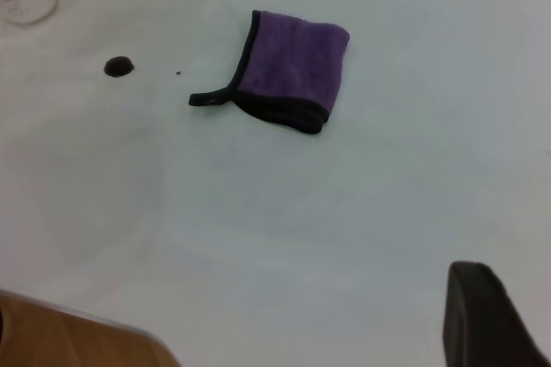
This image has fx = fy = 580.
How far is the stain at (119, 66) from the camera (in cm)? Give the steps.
Actual size ≈ 2.8 cm
Opposite edges: (104, 66), (134, 66)
Size in pixels = 134 − 104 = 30 px
Distance = focal length × actual size / size in pixels = 580 × 2.8 / 30 = 54.1 cm
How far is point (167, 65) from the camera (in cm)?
58.1
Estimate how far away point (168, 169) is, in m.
0.52
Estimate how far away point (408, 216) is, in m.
0.51
